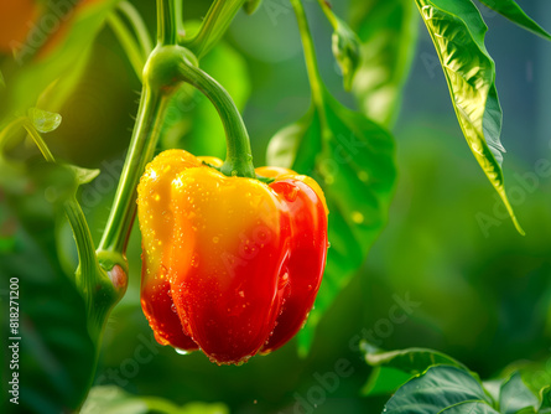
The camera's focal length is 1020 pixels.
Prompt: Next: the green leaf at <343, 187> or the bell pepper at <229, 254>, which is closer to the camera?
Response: The bell pepper

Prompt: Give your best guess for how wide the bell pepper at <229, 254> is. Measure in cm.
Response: 8.1 cm

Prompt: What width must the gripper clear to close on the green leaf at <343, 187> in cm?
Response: 6.4 cm

